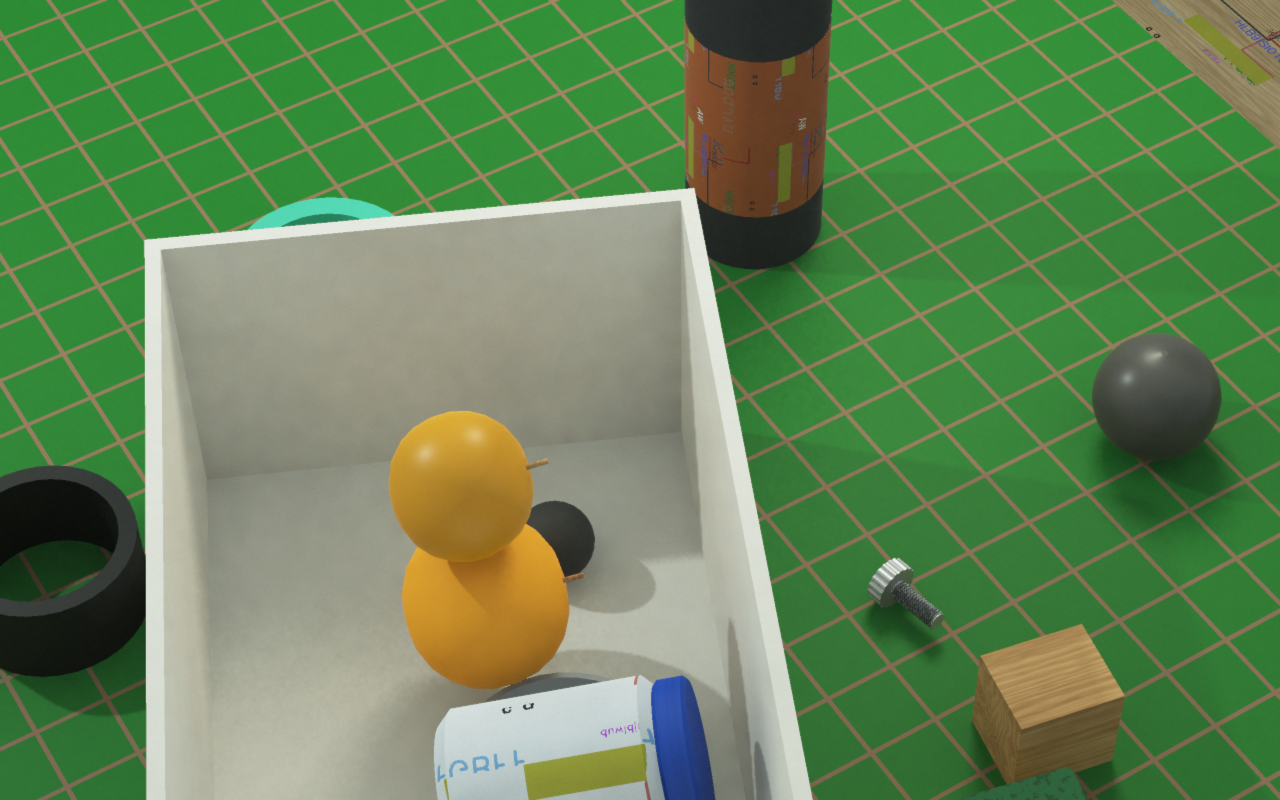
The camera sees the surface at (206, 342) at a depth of 1.35 meters.
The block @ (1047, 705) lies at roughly 1.26 meters from the camera.
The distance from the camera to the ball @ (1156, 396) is 1.38 meters.
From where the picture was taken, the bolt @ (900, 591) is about 1.35 meters away.
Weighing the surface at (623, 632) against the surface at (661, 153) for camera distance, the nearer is the surface at (623, 632).
